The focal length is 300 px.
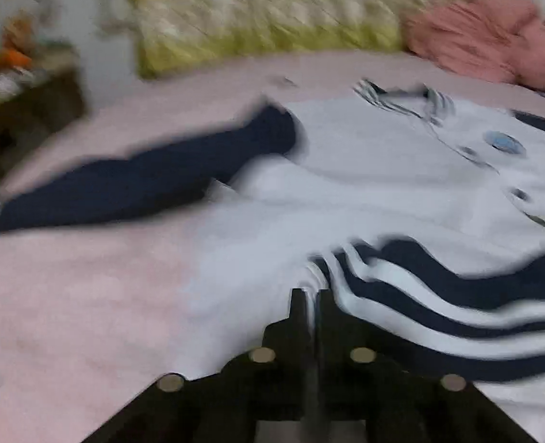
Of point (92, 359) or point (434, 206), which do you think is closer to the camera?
point (92, 359)

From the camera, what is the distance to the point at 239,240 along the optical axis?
211 millimetres

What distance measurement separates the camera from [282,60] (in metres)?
0.94

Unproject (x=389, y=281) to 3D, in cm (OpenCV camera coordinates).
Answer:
(6.5, 3.4, 15.4)

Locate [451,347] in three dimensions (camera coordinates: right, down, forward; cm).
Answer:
(8.7, 6.4, 11.7)

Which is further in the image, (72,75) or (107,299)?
(72,75)

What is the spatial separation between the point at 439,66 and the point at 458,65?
0.247ft

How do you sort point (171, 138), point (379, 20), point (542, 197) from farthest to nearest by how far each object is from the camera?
point (379, 20) > point (171, 138) > point (542, 197)

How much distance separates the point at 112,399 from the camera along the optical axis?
12.8 cm

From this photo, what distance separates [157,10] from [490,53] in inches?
49.70

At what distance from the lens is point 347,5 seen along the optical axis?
92.8 centimetres

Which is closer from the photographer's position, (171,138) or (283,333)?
(283,333)

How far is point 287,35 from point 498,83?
32.97 inches

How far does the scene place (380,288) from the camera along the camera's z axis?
151mm

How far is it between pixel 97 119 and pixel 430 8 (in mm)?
1292

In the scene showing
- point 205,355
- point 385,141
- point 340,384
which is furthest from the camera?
point 385,141

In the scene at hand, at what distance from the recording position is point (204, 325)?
0.16 m

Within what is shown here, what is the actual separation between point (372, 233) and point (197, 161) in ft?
0.74

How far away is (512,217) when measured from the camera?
0.20m

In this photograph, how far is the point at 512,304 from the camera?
12.4 centimetres

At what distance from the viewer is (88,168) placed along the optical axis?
1.228 feet

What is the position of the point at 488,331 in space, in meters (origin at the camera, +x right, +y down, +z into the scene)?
(0.112, 0.060, 0.117)

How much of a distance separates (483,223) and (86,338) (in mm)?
310
